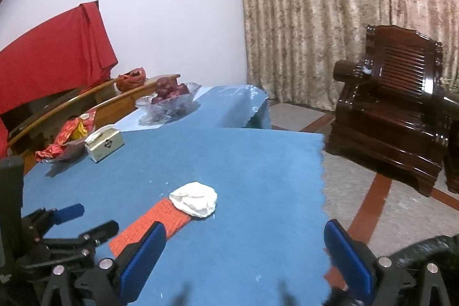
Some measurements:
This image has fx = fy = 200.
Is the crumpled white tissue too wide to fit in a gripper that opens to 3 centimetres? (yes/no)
Yes

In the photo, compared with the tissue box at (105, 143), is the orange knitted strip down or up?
Down

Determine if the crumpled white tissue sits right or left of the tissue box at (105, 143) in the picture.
Right

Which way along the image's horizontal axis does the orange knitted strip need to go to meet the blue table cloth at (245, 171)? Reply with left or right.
Right

